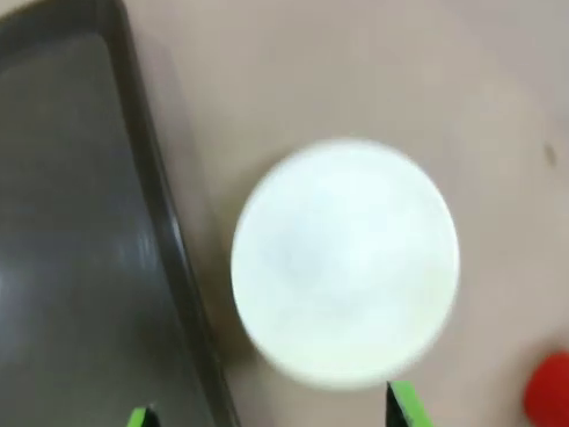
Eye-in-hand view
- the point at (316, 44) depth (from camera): 9 in
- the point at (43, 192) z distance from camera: 8 in
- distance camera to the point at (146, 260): 9 in
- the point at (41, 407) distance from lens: 8 in
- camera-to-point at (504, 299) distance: 11 in
